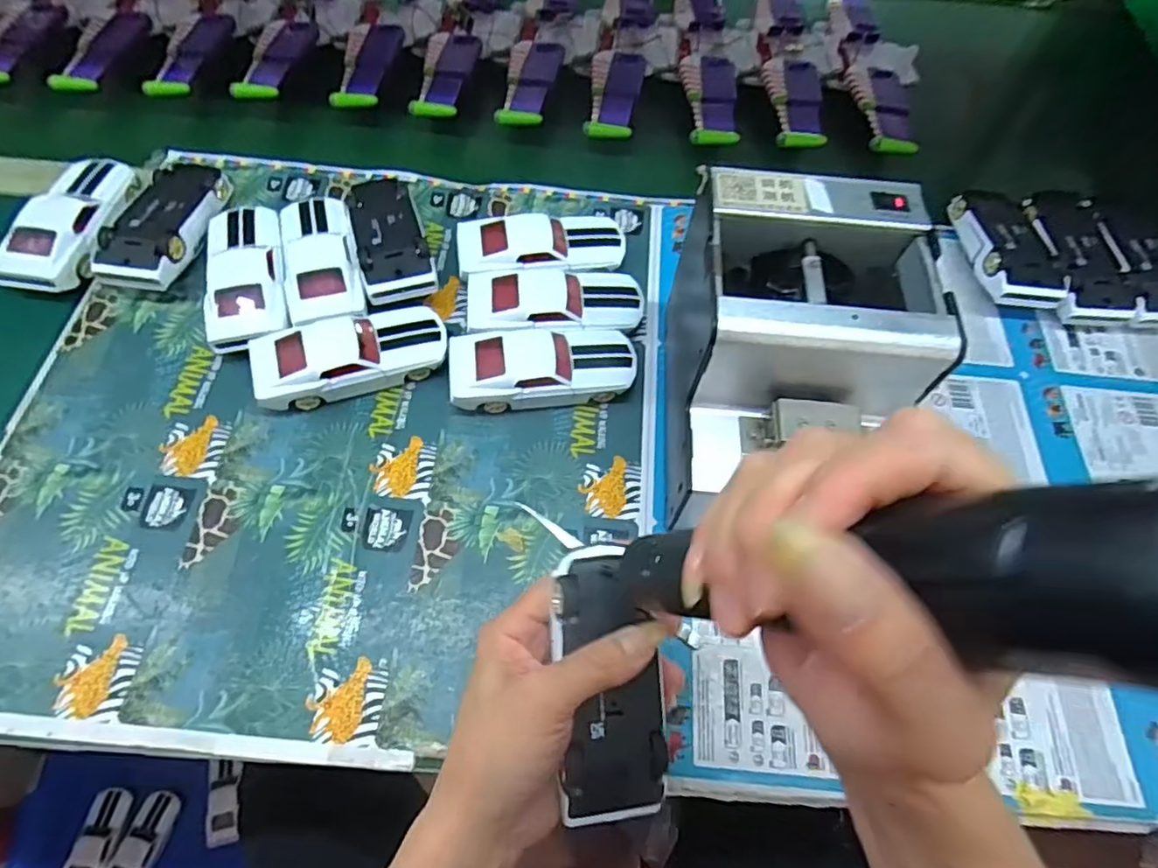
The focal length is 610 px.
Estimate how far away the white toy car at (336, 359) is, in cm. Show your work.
Endpoints: (251, 383), (446, 329)
Physical size ≈ 14.2 cm
Apparent size = √((446 - 251)² + (383 - 329)²) = 202 px
Distance from the camera = focal length × physical size / apparent size = 610 × 14.2 / 202 = 42.9 cm
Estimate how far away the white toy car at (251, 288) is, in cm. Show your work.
Endpoints: (231, 208), (244, 349)
Physical size ≈ 10.6 cm
Apparent size = √((244 - 231)² + (349 - 208)²) = 142 px
Distance from the camera = focal length × physical size / apparent size = 610 × 10.6 / 142 = 45.5 cm
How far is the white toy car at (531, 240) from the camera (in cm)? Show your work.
Endpoints: (456, 247), (625, 238)
Physical size ≈ 13.4 cm
Apparent size = √((625 - 456)² + (247 - 238)²) = 169 px
Distance from the camera = focal length × physical size / apparent size = 610 × 13.4 / 169 = 48.4 cm
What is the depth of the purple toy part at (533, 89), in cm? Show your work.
Endpoints: (540, 42), (518, 127)
Physical size ≈ 8.2 cm
Apparent size = √((540 - 518)² + (127 - 42)²) = 88 px
Distance from the camera = focal length × physical size / apparent size = 610 × 8.2 / 88 = 56.8 cm
